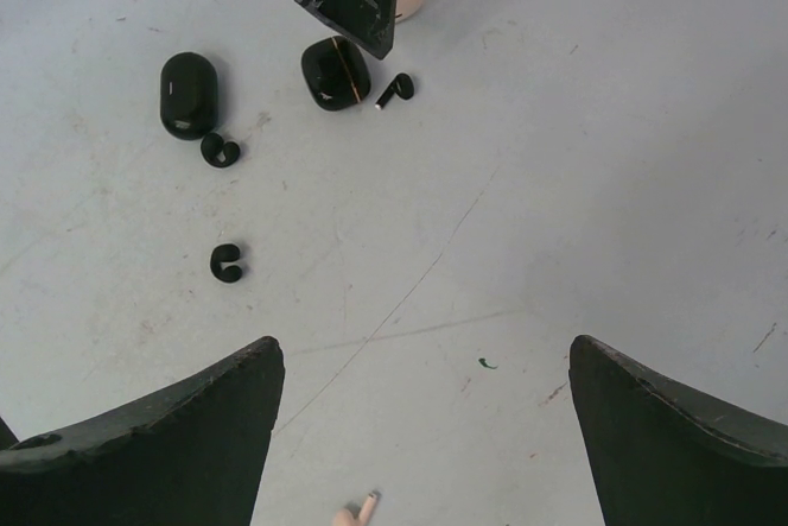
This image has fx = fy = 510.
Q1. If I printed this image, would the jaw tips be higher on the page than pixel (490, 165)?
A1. No.

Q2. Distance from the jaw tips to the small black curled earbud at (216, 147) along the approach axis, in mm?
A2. It's 225 millimetres.

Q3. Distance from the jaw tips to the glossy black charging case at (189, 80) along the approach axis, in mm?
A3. It's 261 millimetres.

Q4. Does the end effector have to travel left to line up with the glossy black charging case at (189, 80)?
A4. yes

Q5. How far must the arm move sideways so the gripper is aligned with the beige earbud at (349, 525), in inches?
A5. Just about 1.8 inches to the left.

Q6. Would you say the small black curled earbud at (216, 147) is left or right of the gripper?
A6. The small black curled earbud at (216, 147)? left.

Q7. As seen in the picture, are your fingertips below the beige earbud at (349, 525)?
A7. No.

